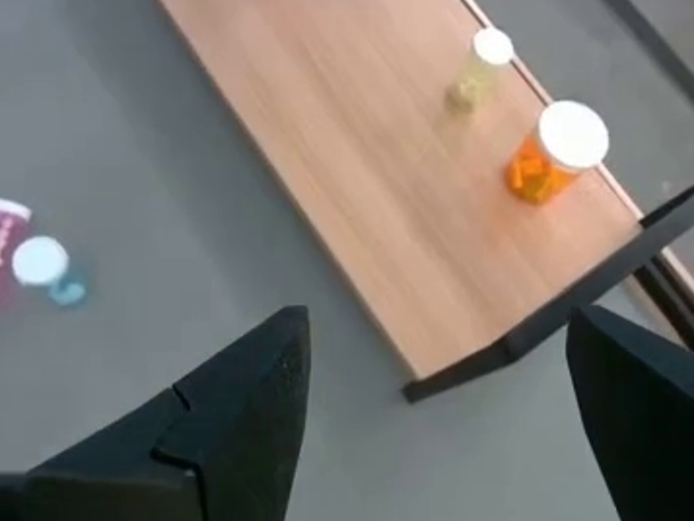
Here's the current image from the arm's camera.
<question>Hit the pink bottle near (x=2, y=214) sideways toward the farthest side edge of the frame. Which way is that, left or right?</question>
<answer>right</answer>
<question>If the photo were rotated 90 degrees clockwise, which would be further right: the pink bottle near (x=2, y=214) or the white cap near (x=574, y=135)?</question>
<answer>the white cap</answer>
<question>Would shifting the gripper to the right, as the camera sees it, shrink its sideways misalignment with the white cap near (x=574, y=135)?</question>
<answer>yes</answer>
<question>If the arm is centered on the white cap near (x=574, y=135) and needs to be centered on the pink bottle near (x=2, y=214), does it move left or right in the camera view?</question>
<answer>left</answer>
